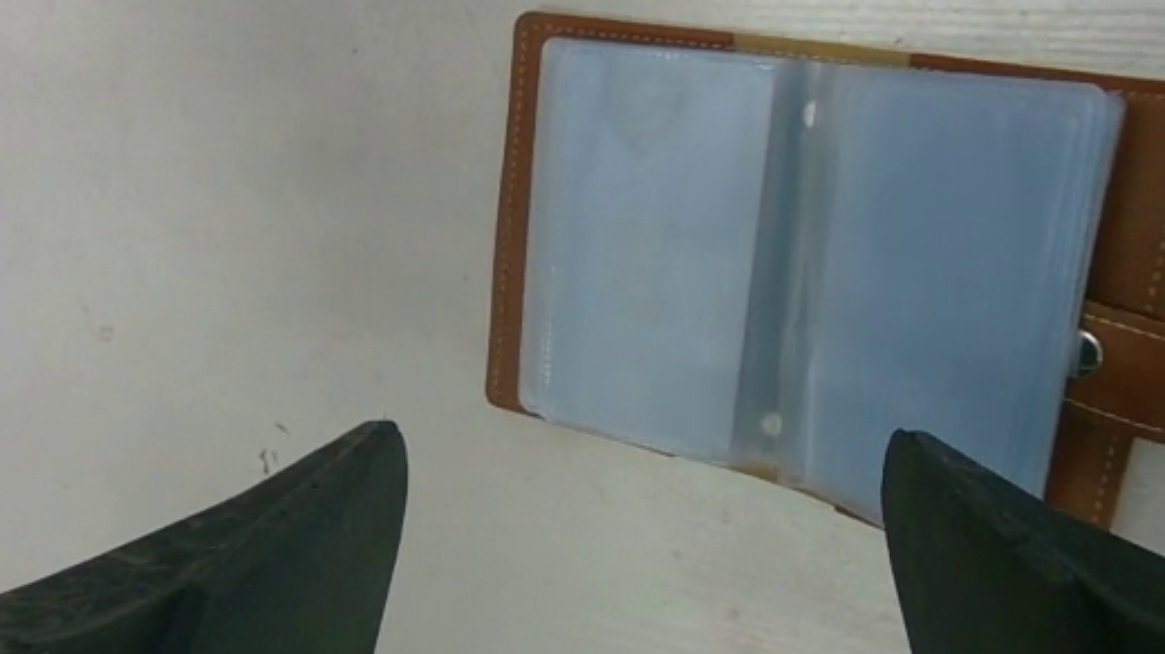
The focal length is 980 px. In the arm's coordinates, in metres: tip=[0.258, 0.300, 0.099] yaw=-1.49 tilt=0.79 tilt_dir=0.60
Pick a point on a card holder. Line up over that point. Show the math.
Card holder: pixel (711, 240)
Where the gripper would land: (804, 342)
Error right in the picture ≈ -0.022 m
Error up in the picture ≈ 0.022 m
Picture right, in the arm's axes = (cos(yaw), sin(yaw)) = (cos(-1.49), sin(-1.49)) = (0.081, -0.997)
Picture up, in the arm's axes = (-sin(yaw), cos(yaw)) = (0.997, 0.081)
Move = error right * picture right + error up * picture up = -0.022 * (0.081, -0.997) + 0.022 * (0.997, 0.081) = (0.020, 0.024) m
New position = tip + move = (0.258, 0.300) + (0.020, 0.024) = (0.278, 0.324) m
Length of the move = sqrt(0.020^2 + 0.024^2) = 0.031 m
Lined up to begin with (within 0.02 m)? 0.031 >= 0.02, so no
